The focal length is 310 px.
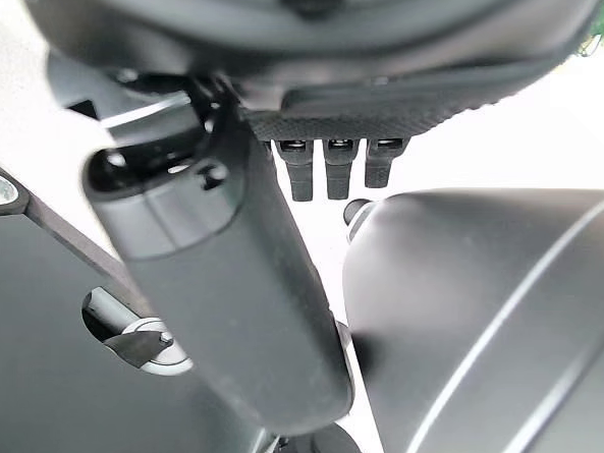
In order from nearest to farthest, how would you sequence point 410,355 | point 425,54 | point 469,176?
point 425,54, point 410,355, point 469,176

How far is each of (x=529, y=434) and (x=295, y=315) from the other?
48 millimetres

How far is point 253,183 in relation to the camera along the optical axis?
0.061 meters

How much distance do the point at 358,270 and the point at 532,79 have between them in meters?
0.065

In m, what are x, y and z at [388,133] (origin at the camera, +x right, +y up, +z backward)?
(0.025, 0.027, -0.087)

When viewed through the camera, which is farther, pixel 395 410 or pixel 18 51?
pixel 18 51

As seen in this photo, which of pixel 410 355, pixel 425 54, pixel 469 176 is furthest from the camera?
pixel 469 176

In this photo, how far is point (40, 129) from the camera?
586mm

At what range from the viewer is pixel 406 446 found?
6.7 centimetres

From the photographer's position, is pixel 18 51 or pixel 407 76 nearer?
pixel 407 76

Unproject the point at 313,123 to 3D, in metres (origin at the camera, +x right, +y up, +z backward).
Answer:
(0.003, 0.027, -0.080)

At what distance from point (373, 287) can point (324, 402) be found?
35mm

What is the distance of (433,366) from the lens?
0.216 feet

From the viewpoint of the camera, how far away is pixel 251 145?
2.51 inches

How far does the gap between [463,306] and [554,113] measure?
542 millimetres

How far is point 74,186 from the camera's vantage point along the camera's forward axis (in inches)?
23.11

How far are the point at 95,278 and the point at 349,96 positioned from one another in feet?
2.180

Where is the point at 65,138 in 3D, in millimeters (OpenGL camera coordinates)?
(-446, 166, -578)

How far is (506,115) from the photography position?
459mm

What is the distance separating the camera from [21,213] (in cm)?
60.5

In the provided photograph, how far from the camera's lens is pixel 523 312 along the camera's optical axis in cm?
6.0

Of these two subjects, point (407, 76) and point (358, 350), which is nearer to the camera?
point (407, 76)

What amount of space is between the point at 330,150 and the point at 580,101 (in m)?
0.521
